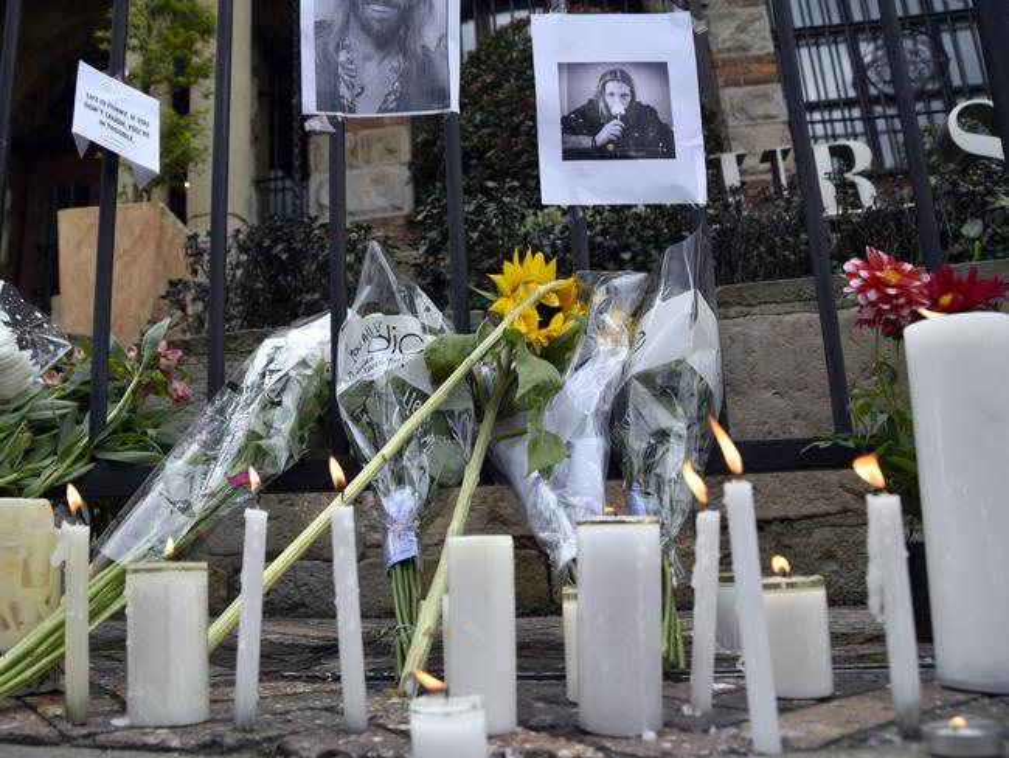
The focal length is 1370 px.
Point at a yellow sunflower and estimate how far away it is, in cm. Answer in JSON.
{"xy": [547, 306], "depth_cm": 173.8}
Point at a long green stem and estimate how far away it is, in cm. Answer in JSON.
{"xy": [373, 468], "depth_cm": 152.4}
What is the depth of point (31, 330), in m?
1.942
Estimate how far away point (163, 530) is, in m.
1.612
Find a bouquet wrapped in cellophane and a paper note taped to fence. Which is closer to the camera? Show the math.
Bouquet wrapped in cellophane: pixel (671, 395), depth ≈ 165.1 cm
Paper note taped to fence: pixel (117, 121), depth ≈ 192.4 cm
Comparison: 165.1 < 192.4
Closer: bouquet wrapped in cellophane
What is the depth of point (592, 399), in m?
1.641
